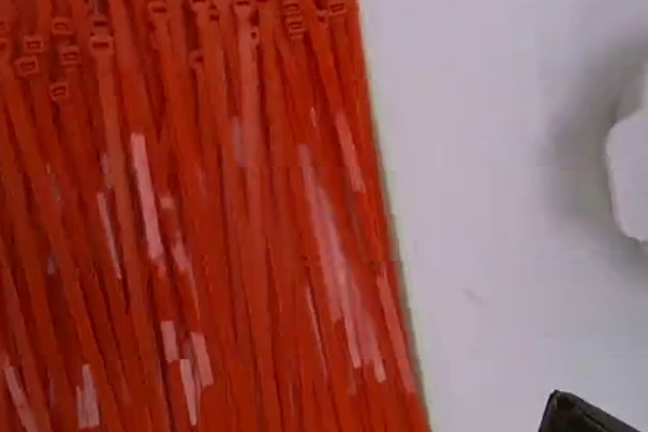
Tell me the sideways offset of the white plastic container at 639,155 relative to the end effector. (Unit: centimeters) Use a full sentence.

The horizontal offset in the image from the tool tip to the white plastic container at 639,155 is 18.2 cm right.

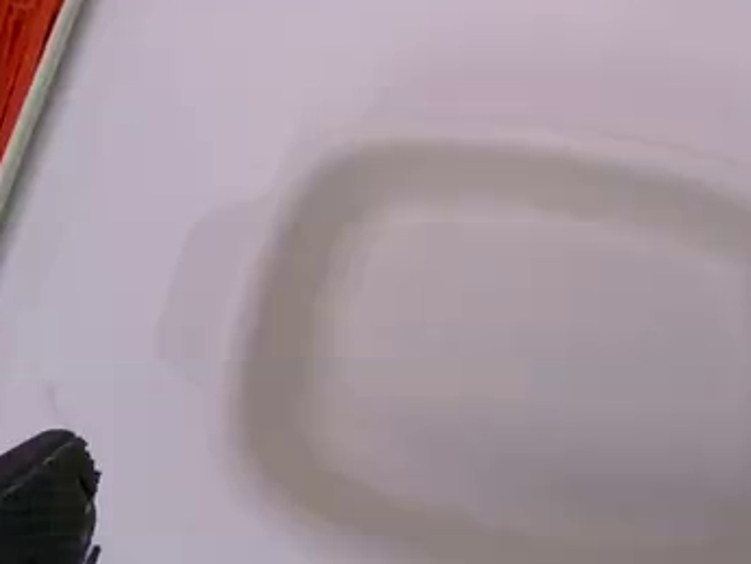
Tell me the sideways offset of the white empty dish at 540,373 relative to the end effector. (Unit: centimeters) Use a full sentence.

The horizontal offset in the image from the tool tip to the white empty dish at 540,373 is 1.4 cm right.

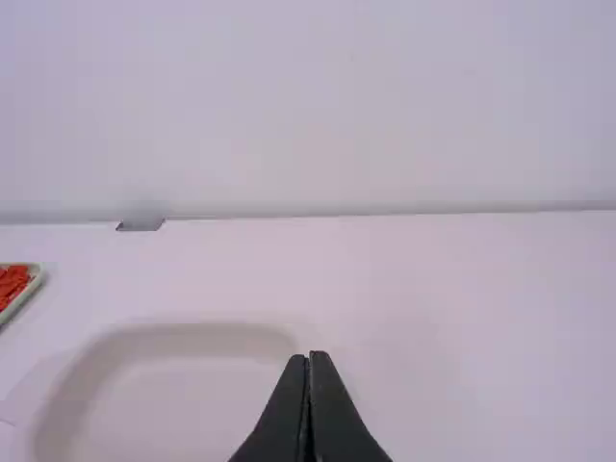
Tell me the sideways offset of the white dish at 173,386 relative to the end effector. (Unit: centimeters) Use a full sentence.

The horizontal offset in the image from the tool tip to the white dish at 173,386 is 11.5 cm left.

